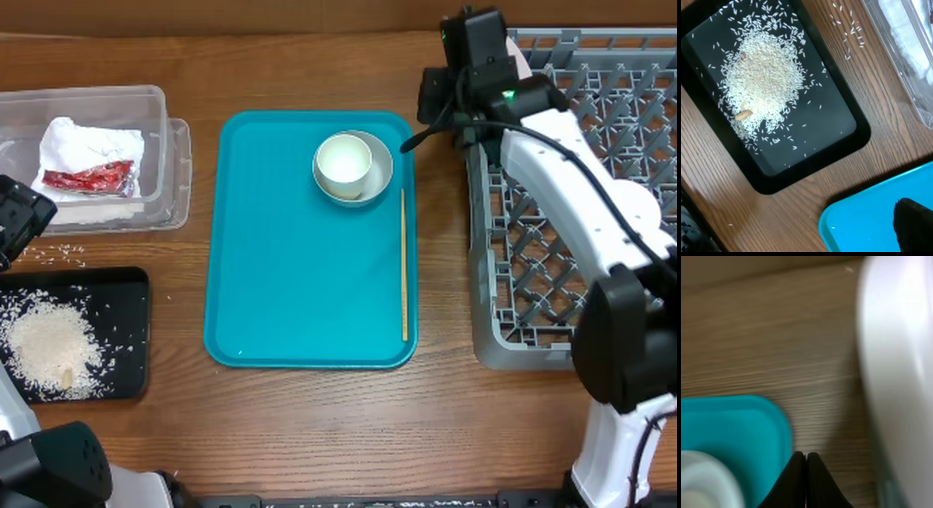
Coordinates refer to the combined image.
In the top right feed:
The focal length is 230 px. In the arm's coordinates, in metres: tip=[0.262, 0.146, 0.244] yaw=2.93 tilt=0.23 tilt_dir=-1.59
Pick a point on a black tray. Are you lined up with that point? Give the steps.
Black tray: at (834, 129)
Where the gripper would land: (794, 110)
Gap right in the image ≈ 0.061 m
Gap up in the image ≈ -0.028 m
Image right, in the arm's axes = (cos(yaw), sin(yaw)) = (cos(2.93), sin(2.93)) = (-0.978, 0.210)
Image up, in the arm's axes = (-sin(yaw), cos(yaw)) = (-0.210, -0.978)
Move = gap right × image right + gap up × image up = 0.061 × (-0.978, 0.210) + (-0.028) × (-0.210, -0.978) = (-0.054, 0.040) m
Goal = tip + move = (0.262, 0.146) + (-0.054, 0.040) = (0.208, 0.186) m
Distance to move = √((-0.054)² + 0.040²) = 0.067 m
Lined up (within 0.02 m)? 0.067 ≥ 0.02, so no
